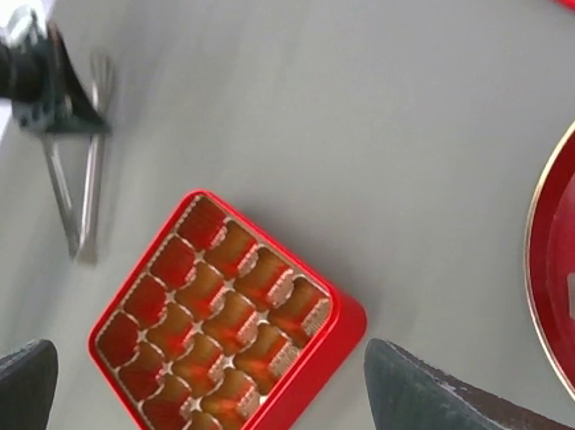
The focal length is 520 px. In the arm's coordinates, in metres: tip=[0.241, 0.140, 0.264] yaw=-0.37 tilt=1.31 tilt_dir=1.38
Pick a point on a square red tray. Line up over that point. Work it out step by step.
Square red tray: at (220, 335)
Spot straight below the gripper: (428, 426)
Gap right in the picture ≈ -0.142 m
Gap up in the picture ≈ 0.077 m
Picture right, in the arm's axes = (cos(yaw), sin(yaw)) = (cos(-0.37), sin(-0.37)) = (0.932, -0.362)
Picture up, in the arm's axes = (-sin(yaw), cos(yaw)) = (0.362, 0.932)
Move = gap right * picture right + gap up * picture up = -0.142 * (0.932, -0.362) + 0.077 * (0.362, 0.932) = (-0.104, 0.123) m
Target = tip + move = (0.241, 0.140) + (-0.104, 0.123) = (0.137, 0.263) m
Distance to move = sqrt((-0.104)^2 + 0.123^2) = 0.161 m
Lined up before moving (within 0.02 m)? 0.161 >= 0.02, so no
